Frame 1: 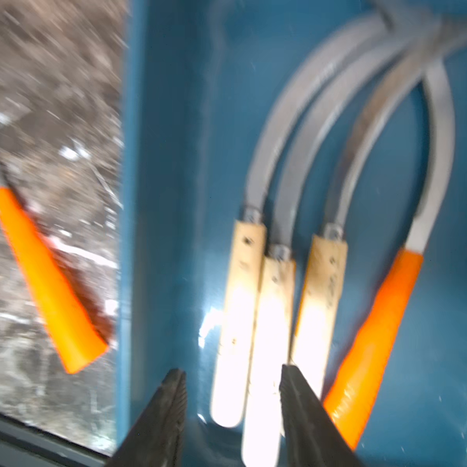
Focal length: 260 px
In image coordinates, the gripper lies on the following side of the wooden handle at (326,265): left.
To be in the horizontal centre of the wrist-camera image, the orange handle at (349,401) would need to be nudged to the left.
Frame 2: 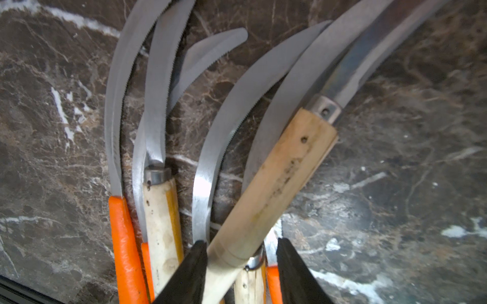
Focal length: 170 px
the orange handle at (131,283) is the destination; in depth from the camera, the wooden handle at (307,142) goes farther
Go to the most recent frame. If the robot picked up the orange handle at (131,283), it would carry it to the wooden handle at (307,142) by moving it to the right in the frame.
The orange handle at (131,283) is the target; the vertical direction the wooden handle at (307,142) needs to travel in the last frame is down.
